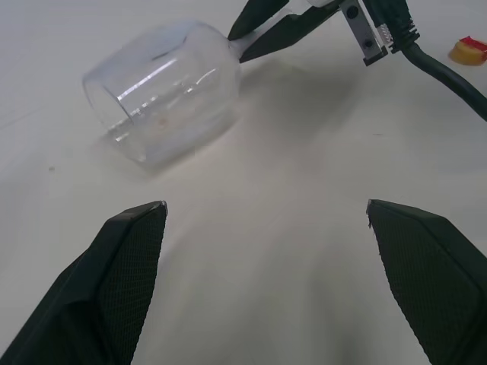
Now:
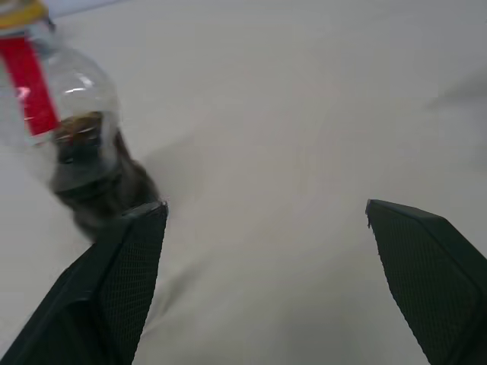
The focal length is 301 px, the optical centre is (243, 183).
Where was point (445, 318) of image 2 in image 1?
on the gripper
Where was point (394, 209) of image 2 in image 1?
on the gripper
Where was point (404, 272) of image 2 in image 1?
on the gripper
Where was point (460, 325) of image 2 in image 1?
on the gripper
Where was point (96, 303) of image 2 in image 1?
on the gripper
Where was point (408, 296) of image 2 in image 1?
on the gripper
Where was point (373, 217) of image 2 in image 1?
on the gripper
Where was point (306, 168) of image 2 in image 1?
hidden
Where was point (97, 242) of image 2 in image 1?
on the gripper
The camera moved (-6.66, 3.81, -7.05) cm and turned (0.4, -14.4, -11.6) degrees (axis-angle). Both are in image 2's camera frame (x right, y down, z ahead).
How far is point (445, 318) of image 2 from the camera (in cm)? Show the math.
Same point in image 1: it moves with the camera, so can't triangulate
Estimated depth ≈ 6.5 cm
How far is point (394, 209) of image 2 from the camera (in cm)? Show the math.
Same point in image 1: it moves with the camera, so can't triangulate
Estimated depth ≈ 8.7 cm
